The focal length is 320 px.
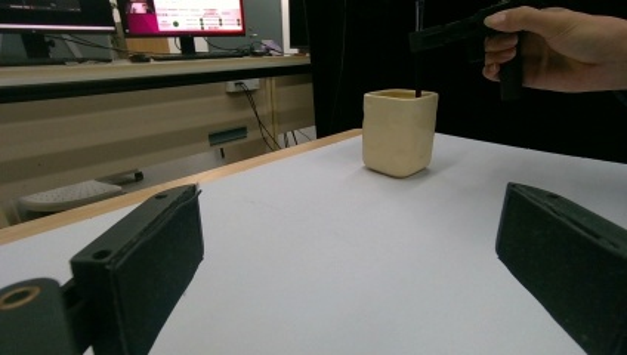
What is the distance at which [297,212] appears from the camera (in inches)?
14.24

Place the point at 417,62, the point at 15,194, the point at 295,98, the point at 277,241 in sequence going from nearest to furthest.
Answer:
the point at 277,241 → the point at 417,62 → the point at 15,194 → the point at 295,98

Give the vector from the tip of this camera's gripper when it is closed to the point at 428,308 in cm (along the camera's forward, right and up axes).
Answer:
(11.3, 7.1, -8.6)

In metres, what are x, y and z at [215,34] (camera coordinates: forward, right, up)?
(1.679, -0.513, 0.750)

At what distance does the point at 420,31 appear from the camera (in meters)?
0.39

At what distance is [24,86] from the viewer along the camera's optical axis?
2.683ft

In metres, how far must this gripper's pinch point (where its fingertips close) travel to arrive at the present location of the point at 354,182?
0.33

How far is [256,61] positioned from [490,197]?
118.5 centimetres

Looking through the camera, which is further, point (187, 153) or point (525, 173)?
point (187, 153)

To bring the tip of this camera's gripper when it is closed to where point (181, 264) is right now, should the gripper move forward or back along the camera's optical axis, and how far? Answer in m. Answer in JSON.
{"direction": "back", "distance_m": 0.029}

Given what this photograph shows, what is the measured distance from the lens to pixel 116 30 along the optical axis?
1458 mm

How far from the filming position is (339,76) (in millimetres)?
1471

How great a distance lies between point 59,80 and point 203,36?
2.516 feet

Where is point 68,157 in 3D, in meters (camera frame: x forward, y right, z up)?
(1.192, -0.916, 0.073)

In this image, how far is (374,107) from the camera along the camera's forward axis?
16.80 inches

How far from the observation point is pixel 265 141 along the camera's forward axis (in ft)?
5.67

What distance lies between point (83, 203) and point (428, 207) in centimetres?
175.3

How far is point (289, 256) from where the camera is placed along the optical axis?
0.937 feet

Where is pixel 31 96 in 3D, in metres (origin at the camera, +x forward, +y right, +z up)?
(0.828, -0.731, 0.209)

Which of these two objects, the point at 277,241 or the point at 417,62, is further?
the point at 417,62

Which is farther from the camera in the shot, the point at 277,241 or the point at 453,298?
the point at 277,241

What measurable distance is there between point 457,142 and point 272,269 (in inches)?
18.66

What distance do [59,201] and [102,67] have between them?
802mm

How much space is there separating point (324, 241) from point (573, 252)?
0.24 m

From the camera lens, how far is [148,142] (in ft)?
4.48

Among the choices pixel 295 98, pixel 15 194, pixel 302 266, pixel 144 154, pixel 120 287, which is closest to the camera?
pixel 120 287

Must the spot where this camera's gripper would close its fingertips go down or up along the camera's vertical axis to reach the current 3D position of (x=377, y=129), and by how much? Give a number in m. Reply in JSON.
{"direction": "up", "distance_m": 0.071}
